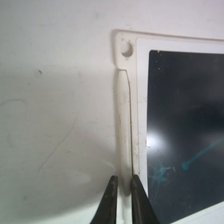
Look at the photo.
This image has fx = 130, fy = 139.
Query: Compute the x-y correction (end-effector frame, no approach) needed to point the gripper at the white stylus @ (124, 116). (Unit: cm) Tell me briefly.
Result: Roughly 0 cm to the left and 4 cm up.
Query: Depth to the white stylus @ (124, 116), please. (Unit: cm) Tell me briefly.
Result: Somewhere near 9 cm.
